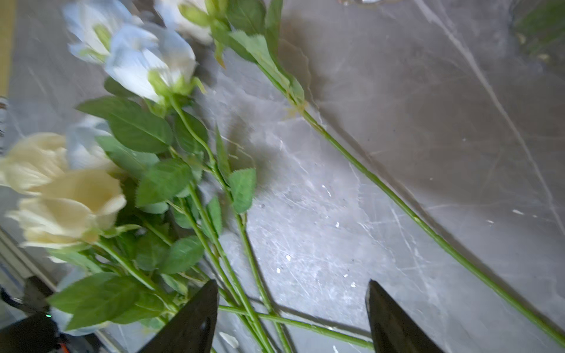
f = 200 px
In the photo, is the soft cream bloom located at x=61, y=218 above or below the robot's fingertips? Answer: above
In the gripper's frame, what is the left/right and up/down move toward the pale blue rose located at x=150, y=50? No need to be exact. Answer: left 5 in, up 4 in
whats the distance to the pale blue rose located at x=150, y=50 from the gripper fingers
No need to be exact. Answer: ~8 in
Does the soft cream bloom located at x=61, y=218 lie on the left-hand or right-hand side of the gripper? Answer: left
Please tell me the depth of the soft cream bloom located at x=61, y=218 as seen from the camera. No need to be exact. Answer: ~6 in
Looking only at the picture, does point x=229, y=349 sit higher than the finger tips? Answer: no
